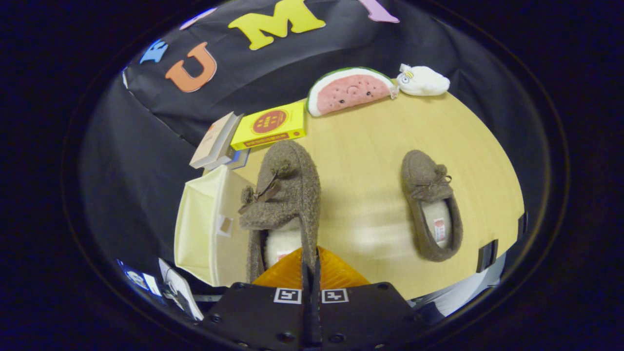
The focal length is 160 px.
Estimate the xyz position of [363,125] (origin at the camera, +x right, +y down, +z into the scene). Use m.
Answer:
(0.140, -0.182, 0.430)

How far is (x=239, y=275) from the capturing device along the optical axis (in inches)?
8.08

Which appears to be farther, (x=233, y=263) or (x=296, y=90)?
(x=296, y=90)

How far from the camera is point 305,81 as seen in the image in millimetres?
612

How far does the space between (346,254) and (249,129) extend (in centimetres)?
52.6

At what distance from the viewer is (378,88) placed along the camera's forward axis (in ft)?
1.30

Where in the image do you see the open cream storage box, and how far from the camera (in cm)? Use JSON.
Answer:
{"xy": [204, 229], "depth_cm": 33.3}

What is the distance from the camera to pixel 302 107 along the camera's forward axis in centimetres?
50.5

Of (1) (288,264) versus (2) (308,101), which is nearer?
(1) (288,264)

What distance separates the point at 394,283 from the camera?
195mm

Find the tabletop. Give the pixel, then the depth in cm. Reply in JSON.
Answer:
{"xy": [365, 146], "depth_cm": 38.6}

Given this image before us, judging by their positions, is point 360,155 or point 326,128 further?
point 326,128

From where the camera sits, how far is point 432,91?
33.2cm

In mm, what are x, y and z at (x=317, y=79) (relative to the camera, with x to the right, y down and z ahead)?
(3, -538, 602)

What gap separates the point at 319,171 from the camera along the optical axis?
390 mm

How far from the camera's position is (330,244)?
0.929 feet

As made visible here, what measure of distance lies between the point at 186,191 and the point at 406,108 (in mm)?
721

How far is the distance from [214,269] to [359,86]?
617 mm

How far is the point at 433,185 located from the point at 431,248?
0.12 meters
